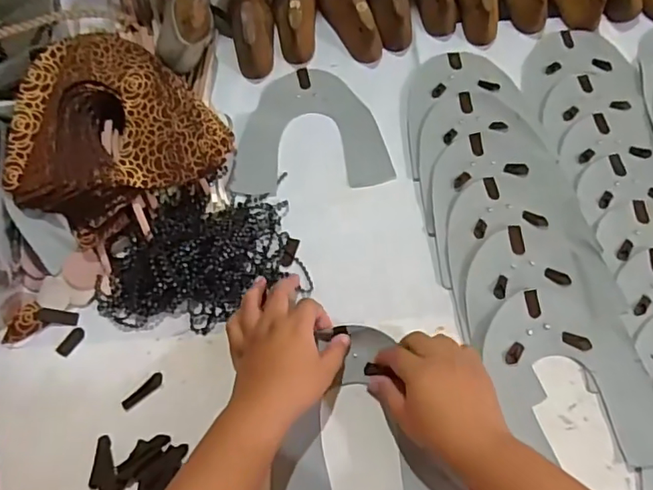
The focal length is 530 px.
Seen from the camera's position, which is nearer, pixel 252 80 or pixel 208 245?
pixel 208 245

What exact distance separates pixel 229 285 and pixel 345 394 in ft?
0.478

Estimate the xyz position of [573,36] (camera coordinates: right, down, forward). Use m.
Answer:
(0.296, -0.250, 0.640)

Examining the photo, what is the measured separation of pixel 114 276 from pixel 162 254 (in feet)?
0.185

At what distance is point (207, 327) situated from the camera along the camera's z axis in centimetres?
49.2

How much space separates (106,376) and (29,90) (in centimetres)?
27.3

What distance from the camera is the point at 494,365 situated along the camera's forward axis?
46.8 cm

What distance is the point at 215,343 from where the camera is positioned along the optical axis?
1.591ft

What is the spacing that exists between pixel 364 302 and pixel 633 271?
0.841 feet

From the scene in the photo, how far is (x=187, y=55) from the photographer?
1.791 ft

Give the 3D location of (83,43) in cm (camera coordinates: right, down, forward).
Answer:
(-23.7, -19.6, 52.0)

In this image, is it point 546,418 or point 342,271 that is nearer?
point 546,418

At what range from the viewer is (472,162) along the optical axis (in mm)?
562

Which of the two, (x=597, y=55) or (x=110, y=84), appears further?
(x=597, y=55)

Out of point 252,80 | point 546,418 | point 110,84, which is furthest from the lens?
point 252,80

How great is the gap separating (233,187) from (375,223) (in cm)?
15.2

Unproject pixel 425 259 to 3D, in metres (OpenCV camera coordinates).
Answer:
(0.097, 0.014, 0.520)

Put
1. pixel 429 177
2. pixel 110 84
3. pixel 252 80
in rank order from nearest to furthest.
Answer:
pixel 110 84 → pixel 429 177 → pixel 252 80

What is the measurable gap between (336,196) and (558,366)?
0.864 ft

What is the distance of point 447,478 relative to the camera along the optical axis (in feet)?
1.400

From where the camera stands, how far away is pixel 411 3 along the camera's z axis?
657 millimetres

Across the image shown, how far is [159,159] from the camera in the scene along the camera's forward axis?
489 millimetres

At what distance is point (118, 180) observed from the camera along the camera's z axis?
0.478 m
